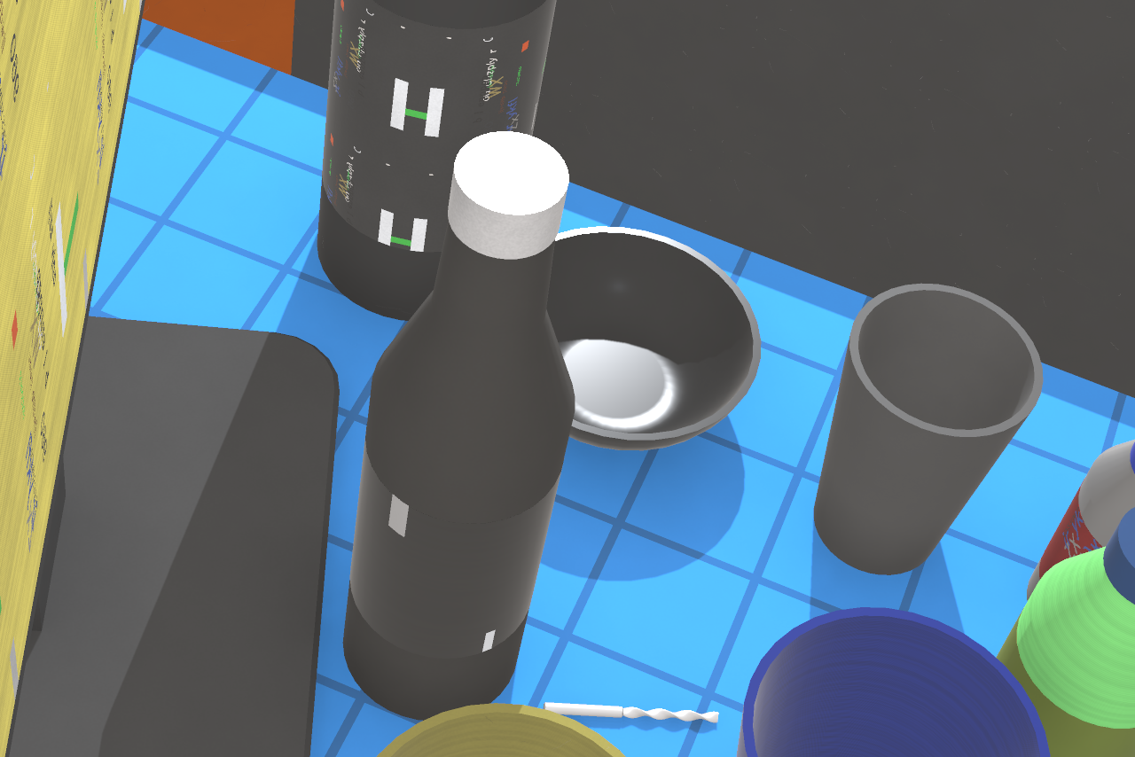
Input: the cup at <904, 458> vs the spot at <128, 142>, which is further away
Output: the spot at <128, 142>
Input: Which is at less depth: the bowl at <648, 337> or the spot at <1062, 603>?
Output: the spot at <1062, 603>
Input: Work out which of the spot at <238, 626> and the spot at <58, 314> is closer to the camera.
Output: the spot at <58, 314>
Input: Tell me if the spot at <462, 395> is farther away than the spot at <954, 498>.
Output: nope
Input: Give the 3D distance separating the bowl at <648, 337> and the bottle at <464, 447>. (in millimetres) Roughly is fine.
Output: 236mm
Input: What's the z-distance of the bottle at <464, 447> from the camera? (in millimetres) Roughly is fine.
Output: 607mm
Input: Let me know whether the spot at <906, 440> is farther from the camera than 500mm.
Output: yep
